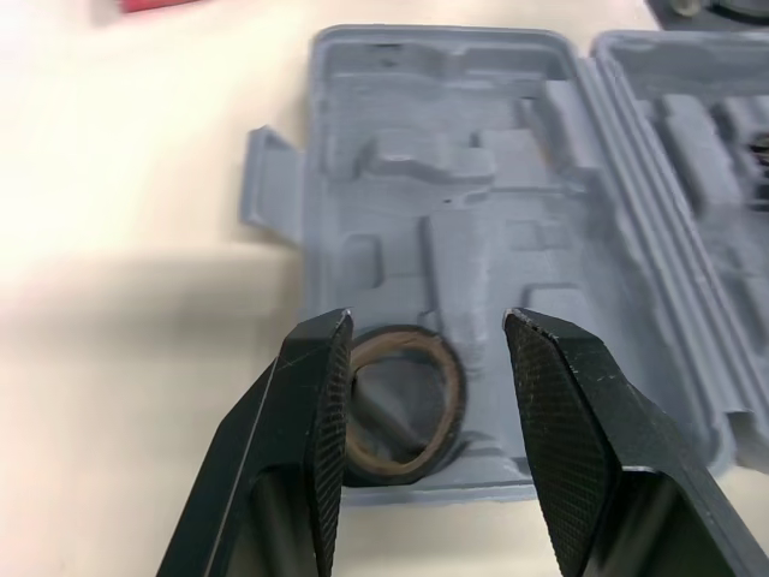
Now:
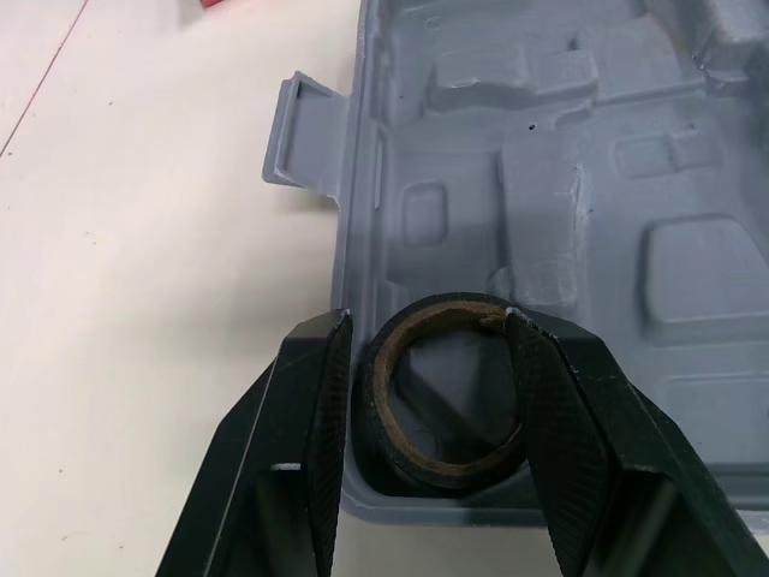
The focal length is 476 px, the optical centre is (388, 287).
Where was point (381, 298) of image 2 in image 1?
hidden
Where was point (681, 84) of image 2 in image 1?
[547, 186]
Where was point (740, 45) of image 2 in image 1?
[586, 170]
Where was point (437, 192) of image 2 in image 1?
[371, 243]
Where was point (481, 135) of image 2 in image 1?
[408, 200]
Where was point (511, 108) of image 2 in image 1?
[431, 182]
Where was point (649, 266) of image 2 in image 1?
hidden
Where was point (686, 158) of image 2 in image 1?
[550, 241]
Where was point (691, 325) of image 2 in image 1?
hidden
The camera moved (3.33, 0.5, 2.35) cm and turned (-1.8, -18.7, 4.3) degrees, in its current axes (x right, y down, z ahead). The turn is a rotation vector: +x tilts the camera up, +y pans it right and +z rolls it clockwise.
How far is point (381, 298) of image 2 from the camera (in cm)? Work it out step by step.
Match in image 1: hidden, so can't triangulate
Estimated depth: about 12.2 cm
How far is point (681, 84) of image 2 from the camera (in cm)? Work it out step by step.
Match in image 1: (547, 186)
Lens distortion: small
Without the rotation = (547, 186) rotated by (1.8, 18.7, -4.3) degrees = (740, 129)
Disparity in x = 740 - 681 = 59 px
Pixels from centre = 740 - 388 = 352 px
Depth = (focal length * move right - pixels from centre * move ahead) / disparity = (476 * 3.33 - 352 * 2.35) / 59 = (1585.08 - 827.2) / 59 = 757.88 / 59 = 12.8 cm
